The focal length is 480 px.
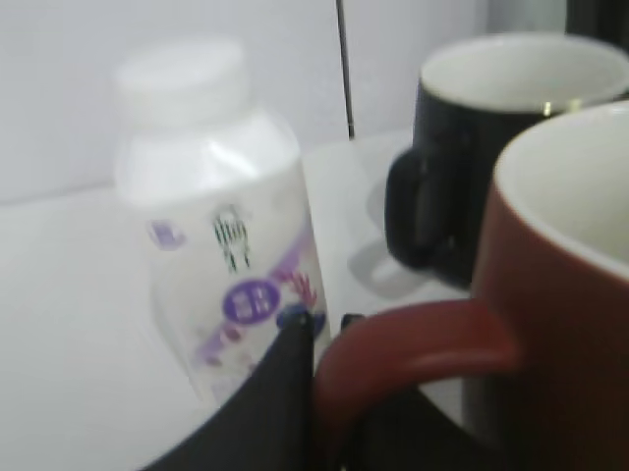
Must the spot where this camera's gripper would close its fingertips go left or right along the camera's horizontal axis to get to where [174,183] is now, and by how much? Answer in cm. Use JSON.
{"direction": "left", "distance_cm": 4.1}

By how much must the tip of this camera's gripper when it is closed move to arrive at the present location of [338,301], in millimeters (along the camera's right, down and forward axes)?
(9, 7, 102)

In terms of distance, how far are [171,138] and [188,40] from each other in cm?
18.7

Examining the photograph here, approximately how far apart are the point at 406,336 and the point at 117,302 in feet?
0.651

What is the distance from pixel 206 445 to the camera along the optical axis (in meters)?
0.066

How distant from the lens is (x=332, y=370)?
7.8cm

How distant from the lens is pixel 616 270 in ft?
0.198

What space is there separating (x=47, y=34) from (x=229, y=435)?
0.289 meters

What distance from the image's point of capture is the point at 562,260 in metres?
0.066

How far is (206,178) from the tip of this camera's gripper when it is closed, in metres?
0.056

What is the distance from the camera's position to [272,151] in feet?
0.470

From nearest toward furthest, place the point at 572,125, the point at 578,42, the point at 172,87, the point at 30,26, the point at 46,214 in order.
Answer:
1. the point at 572,125
2. the point at 172,87
3. the point at 578,42
4. the point at 30,26
5. the point at 46,214

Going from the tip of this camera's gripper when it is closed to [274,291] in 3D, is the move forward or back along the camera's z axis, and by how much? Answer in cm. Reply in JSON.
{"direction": "forward", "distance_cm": 4.1}

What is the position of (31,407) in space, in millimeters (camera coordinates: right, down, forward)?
(-114, 76, 196)

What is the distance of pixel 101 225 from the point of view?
0.298m

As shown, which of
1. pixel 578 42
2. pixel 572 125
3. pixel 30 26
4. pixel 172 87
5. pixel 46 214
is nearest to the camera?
pixel 572 125

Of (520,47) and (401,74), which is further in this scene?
(401,74)

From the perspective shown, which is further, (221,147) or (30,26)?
(30,26)

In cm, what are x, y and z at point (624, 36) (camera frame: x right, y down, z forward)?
(15.2, -9.0, 23.9)

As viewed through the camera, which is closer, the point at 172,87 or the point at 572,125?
the point at 572,125

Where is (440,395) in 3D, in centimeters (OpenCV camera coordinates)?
(4.6, 6.4, 17.6)

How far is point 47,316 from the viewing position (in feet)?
0.780

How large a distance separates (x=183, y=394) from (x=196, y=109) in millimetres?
118

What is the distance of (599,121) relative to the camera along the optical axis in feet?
0.342

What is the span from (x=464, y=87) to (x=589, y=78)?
50 millimetres

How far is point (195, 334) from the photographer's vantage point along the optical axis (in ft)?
0.530

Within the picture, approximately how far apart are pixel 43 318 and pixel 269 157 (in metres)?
0.165
